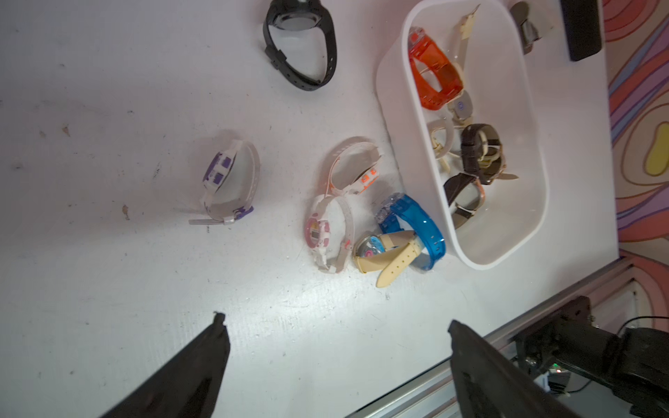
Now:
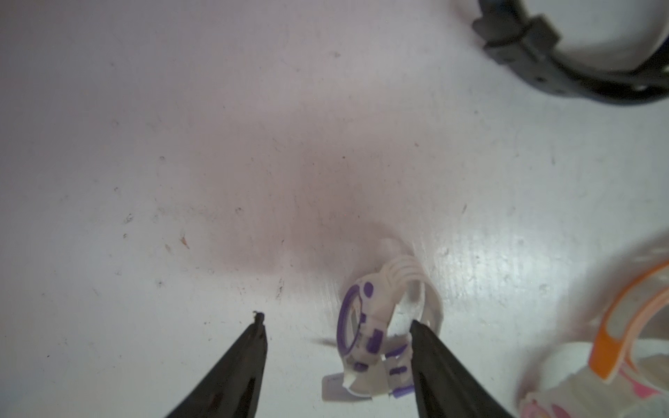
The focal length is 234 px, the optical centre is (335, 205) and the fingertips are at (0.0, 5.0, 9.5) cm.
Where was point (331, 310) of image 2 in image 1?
[196, 187]
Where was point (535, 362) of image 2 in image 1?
[308, 207]
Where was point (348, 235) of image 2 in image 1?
[211, 136]
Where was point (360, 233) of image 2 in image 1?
[219, 135]
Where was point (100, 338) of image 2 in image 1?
out of view
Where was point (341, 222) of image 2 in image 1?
[207, 127]
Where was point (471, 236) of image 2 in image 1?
[274, 141]
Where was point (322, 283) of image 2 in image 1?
[191, 167]
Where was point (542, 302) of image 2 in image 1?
[307, 175]
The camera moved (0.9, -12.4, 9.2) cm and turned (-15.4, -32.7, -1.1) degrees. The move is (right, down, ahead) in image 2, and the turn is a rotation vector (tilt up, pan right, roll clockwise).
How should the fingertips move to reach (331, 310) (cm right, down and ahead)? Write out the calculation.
In image 1: (196, 187)
Lens distortion: small
With the camera's turn undone = (196, 187) rotated by (15.4, 32.7, 1.1) degrees = (342, 125)
Disparity in y = 125 - 310 = -185 px
Pixels from centre = 125 - 205 = -80 px
Depth = (focal length · move down - pixels from centre · move ahead) / disparity = (234 · (-12.4) - (-80) · 9.2) / (-185) = (-2901.6 - (-736)) / (-185) = -2165.6 / (-185) = 11.7 cm
Right of the camera ≈ -0.2 cm
Down from the camera ≈ 4.9 cm
From the fingertips = (right, down, depth) - fingertips = (-0.2, 4.9, 11.7) - (0.0, 5.0, 9.5) = (-0.2, -0.1, 2.2) cm
Between the fingers? no
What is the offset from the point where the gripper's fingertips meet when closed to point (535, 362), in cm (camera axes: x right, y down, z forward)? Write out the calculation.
In image 1: (308, 207)
Lens distortion: small
With the camera's turn undone = (308, 207) rotated by (15.4, 32.7, 1.1) degrees = (453, 138)
Disparity in y = 138 - 362 = -224 px
Pixels from centre = 138 - 205 = -67 px
Depth = (focal length · move down - pixels from centre · move ahead) / disparity = (234 · (-12.4) - (-67) · 9.2) / (-224) = (-2901.6 - (-616.4)) / (-224) = -2285.2 / (-224) = 10.2 cm
Right of the camera ≈ 8.8 cm
Down from the camera ≈ 6.4 cm
From the fingertips = (right, down, depth) - fingertips = (8.8, 6.4, 10.2) - (0.0, 5.0, 9.5) = (8.8, 1.4, 0.7) cm
Between the fingers? no
